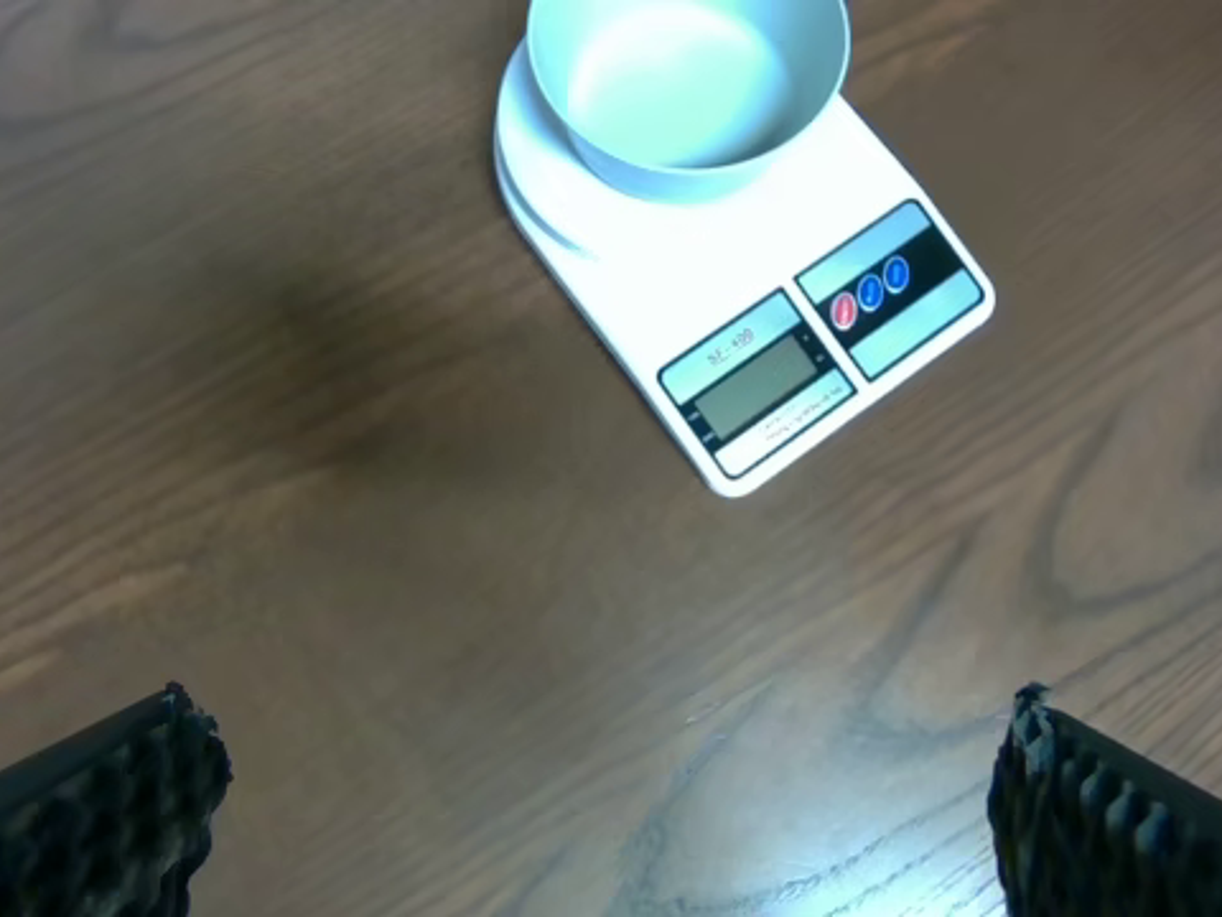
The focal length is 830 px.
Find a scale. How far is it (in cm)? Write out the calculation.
Pixel: (775, 296)
Edge pixels: (580, 312), (851, 110)
Apparent size = √((851 - 580)² + (312 - 110)²) = 338 px
Actual size ≈ 15.2 cm
Distance = focal length · actual size / apparent size = 830 · 15.2 / 338 = 37.3 cm
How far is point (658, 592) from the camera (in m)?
0.34
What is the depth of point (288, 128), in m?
0.39
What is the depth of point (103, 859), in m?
0.08
